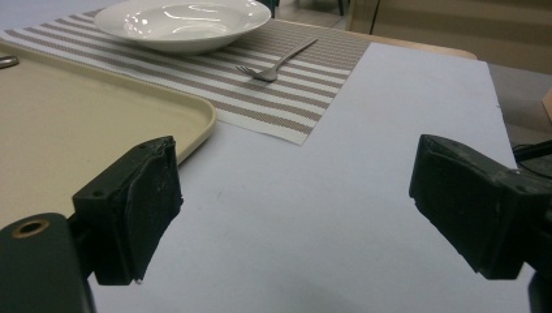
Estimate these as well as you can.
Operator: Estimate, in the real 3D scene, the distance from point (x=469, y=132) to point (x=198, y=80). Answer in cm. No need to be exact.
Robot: approx. 26 cm
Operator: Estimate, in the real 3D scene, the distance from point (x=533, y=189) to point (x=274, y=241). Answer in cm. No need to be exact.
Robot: approx. 11 cm
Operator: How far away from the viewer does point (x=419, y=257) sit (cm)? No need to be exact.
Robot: approx. 15 cm
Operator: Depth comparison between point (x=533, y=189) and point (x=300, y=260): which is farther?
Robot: point (x=300, y=260)
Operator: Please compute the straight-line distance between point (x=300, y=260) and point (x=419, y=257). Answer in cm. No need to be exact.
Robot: approx. 6 cm
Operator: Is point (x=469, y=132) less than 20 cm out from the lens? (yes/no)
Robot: no
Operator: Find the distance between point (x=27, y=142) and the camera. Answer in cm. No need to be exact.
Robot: approx. 21 cm
